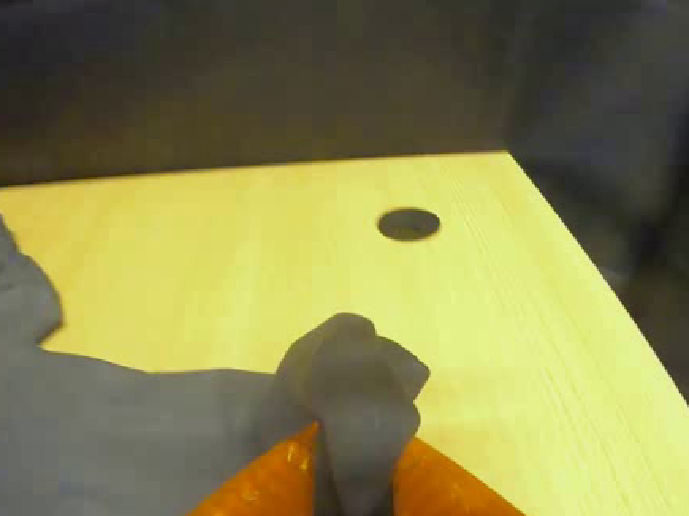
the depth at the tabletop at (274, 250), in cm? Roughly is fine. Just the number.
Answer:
40
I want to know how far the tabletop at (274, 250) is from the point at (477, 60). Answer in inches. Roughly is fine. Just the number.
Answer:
11
